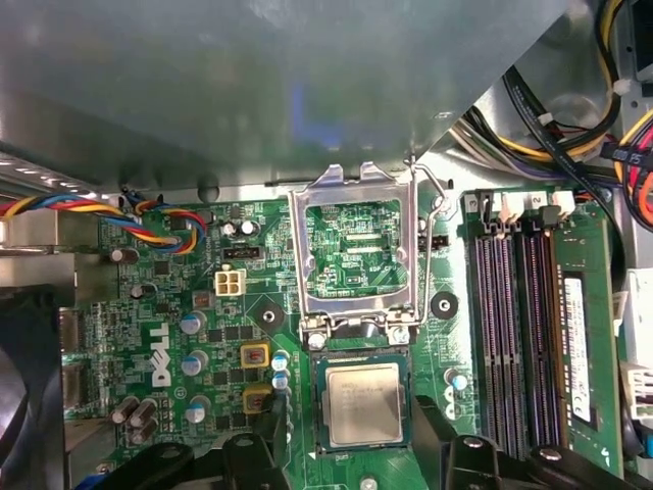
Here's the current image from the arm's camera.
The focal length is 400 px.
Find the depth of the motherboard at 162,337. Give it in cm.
Approx. 17.0 centimetres.
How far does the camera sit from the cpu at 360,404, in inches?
Approx. 6.5 inches.
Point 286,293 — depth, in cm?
Approx. 17.3 centimetres.
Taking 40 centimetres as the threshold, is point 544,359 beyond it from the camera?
No.
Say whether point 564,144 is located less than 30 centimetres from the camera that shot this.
Yes.
